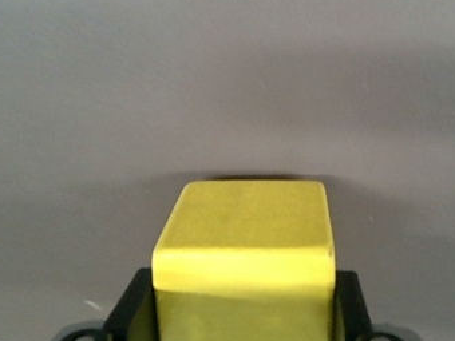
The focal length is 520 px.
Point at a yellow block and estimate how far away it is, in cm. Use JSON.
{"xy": [244, 253], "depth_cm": 13.7}
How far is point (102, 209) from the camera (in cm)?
20.2
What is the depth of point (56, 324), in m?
0.214
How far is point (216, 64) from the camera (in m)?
0.188
